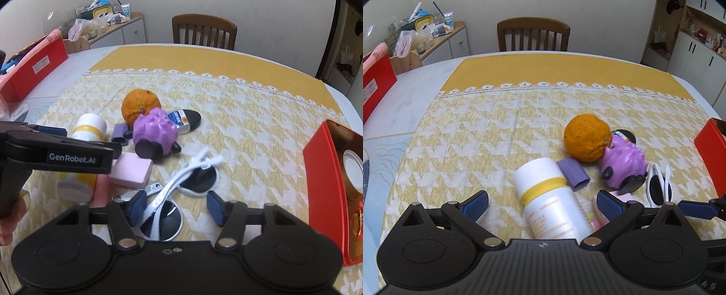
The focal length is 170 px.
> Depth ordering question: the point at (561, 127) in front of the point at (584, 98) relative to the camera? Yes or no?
Yes
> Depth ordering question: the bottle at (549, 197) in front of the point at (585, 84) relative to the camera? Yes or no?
Yes
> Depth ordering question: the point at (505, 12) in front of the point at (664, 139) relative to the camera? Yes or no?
No
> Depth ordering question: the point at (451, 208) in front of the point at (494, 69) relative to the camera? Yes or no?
Yes
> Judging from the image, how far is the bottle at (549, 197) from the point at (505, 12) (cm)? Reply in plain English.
As the crow flies, the bottle at (549, 197) to the point at (505, 12) is 109.6 centimeters.
